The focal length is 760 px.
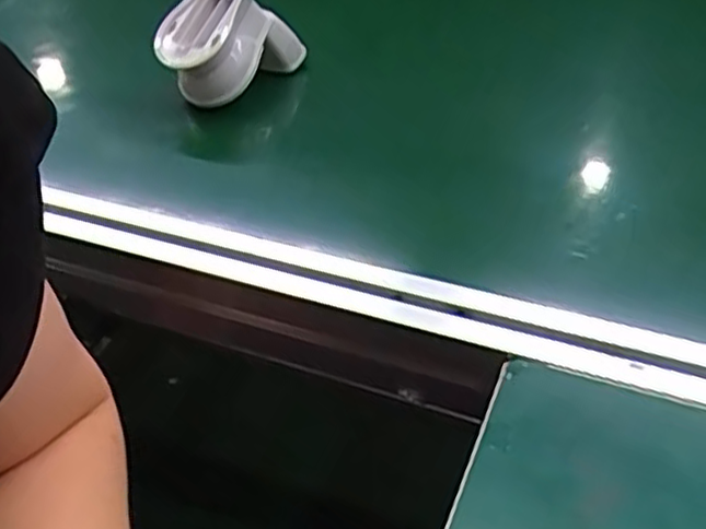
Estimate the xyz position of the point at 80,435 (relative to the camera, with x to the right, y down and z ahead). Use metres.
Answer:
(-0.127, 0.080, 0.356)

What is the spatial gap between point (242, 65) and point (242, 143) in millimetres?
61

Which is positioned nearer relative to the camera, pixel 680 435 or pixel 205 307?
pixel 680 435

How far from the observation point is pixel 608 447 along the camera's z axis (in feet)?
1.297

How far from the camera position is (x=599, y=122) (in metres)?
0.551

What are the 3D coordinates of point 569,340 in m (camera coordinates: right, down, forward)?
(0.111, 0.039, 0.393)

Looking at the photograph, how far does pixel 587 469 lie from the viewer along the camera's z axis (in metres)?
0.409

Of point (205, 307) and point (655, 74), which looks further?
point (205, 307)

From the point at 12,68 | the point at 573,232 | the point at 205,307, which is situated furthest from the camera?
the point at 573,232

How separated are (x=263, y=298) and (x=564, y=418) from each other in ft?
0.580

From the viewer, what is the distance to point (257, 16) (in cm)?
59.4

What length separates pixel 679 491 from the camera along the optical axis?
390mm

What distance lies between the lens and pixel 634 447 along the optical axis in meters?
0.388

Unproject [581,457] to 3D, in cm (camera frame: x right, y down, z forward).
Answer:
(12.1, 10.2, 40.7)

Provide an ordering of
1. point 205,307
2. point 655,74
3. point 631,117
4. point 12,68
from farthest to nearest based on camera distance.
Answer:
point 631,117, point 205,307, point 655,74, point 12,68

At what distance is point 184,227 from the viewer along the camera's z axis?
47.1 centimetres

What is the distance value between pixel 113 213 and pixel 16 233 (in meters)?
0.213

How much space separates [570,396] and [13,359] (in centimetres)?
25.8

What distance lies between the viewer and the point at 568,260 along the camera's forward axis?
0.802 metres

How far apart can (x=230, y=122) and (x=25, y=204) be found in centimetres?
34.9

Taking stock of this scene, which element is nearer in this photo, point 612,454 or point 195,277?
point 612,454

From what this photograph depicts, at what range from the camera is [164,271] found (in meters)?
0.457
